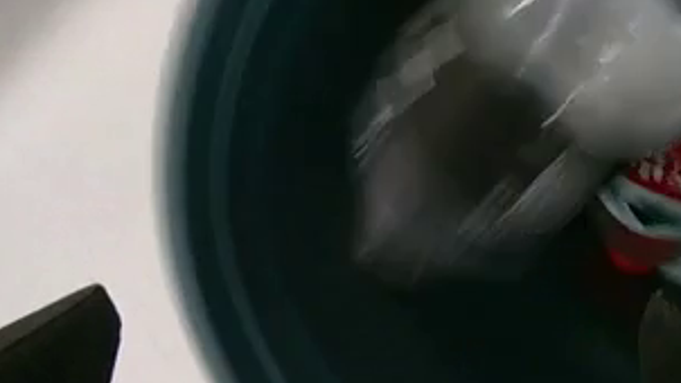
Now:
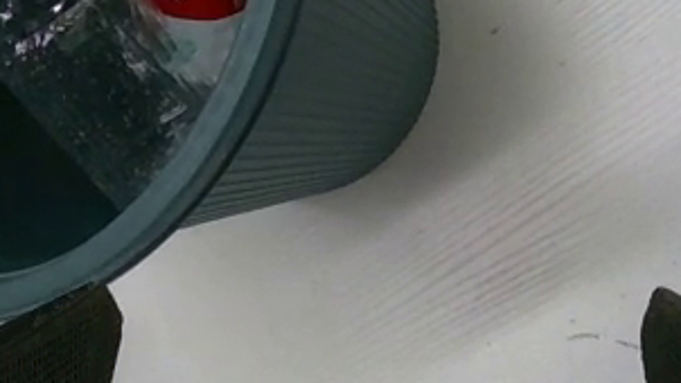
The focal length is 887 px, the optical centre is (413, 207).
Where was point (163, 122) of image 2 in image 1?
hidden
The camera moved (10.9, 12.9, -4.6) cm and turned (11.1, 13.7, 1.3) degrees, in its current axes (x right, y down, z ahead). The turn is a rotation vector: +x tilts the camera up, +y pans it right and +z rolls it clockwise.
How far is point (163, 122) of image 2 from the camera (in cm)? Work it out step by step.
In image 1: hidden, so can't triangulate
Depth by eye ≈ 33.4 cm
